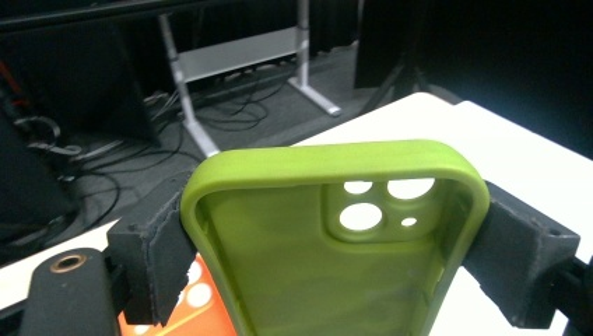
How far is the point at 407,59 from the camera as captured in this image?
155.3 centimetres

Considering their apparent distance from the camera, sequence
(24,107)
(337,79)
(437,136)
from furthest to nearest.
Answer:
(337,79)
(24,107)
(437,136)

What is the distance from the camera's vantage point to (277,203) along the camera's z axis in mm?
79

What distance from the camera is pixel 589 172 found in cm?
44.1

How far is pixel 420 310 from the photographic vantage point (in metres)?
0.10

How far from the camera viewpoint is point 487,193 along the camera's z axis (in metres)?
0.07

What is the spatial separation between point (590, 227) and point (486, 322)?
211mm

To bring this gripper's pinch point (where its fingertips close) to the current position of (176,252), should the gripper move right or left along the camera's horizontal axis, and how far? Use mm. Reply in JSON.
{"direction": "left", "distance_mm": 39}

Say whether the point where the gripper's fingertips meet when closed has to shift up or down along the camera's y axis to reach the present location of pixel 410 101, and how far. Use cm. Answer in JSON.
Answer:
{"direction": "up", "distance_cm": 14.6}

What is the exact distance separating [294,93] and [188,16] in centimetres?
75.1

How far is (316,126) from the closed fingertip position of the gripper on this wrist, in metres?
1.61

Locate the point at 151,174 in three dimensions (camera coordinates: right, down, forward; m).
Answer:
(-0.690, 0.029, 1.444)

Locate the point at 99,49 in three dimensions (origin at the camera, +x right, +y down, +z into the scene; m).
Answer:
(-0.717, -0.433, 1.100)

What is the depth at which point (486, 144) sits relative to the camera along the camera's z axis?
494mm

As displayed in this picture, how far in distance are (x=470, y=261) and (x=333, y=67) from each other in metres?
2.31

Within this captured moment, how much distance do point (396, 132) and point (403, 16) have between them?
3.875ft

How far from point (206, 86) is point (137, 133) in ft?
2.45

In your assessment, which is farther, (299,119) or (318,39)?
(318,39)

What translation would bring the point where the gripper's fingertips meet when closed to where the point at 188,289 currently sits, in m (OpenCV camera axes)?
(-0.124, 0.120, 0.205)

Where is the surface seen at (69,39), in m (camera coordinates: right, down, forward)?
(-0.834, -0.471, 1.105)

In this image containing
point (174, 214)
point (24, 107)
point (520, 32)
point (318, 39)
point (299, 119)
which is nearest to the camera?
point (174, 214)

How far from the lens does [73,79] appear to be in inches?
48.72

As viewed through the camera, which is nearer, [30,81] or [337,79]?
[30,81]

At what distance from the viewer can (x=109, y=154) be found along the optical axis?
1.53m

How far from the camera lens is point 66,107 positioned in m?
1.38

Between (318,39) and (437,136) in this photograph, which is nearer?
(437,136)
